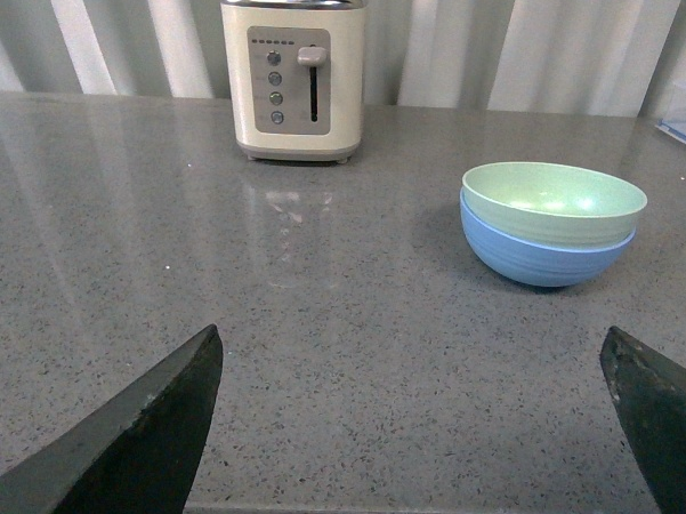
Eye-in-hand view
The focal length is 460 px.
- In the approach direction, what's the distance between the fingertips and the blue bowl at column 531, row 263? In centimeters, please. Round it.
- about 19 cm
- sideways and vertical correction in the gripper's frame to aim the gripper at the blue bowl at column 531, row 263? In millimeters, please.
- 109 mm to the right / 101 mm down
